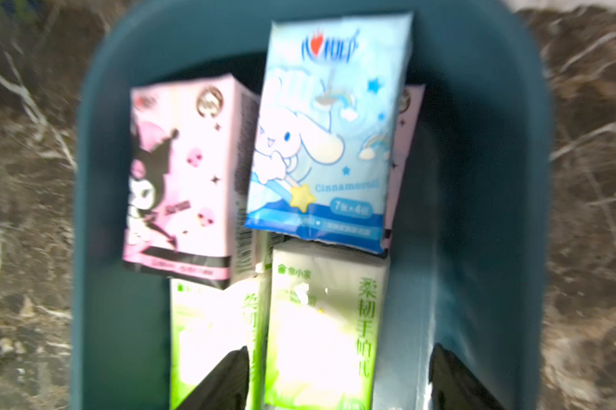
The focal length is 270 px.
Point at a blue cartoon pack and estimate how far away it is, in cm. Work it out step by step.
Position in the image: (336, 63)
Opposite edges: (259, 115), (392, 133)
Apparent span = √((392 - 259)² + (133 - 115)²) = 134 px
True span ≈ 4.9 cm
Depth = focal length × true span / apparent span = 270 × 4.9 / 134 = 9.9 cm
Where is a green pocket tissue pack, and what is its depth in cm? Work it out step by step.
Position in the image: (328, 282)
Opposite edges: (269, 329), (377, 342)
Apparent span = √((377 - 269)² + (342 - 329)²) = 109 px
True span ≈ 5.0 cm
Depth = focal length × true span / apparent span = 270 × 5.0 / 109 = 12.4 cm
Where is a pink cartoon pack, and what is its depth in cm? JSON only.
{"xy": [189, 239], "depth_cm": 10.1}
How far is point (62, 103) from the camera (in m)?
0.190
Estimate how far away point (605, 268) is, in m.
0.129
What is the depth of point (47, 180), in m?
0.193
